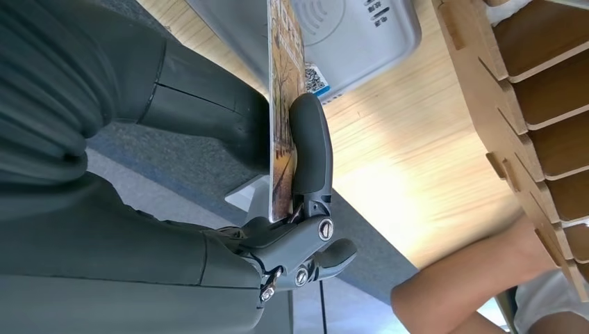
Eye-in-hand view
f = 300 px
Q1. Find the depth of the card reader @ (348,31).
A. 145 mm
B. 934 mm
C. 502 mm
D. 269 mm
A1. A

Q2. Using depth, how far is the point at (394,25) from the card reader @ (348,31)?
A. 23 mm
B. 118 mm
C. 39 mm
D. 68 mm
A2. A

Q3. is the point at (452,291) further away than 490 mm from cam
A. Yes
B. No
A3. B

Q4. Depth estimate for the point at (510,239), please.
A. 346 mm
B. 706 mm
A4. A

Q5. I need to know which is nearer the camera, the point at (348,55) or the point at (496,252).
A. the point at (496,252)
B. the point at (348,55)
A5. B

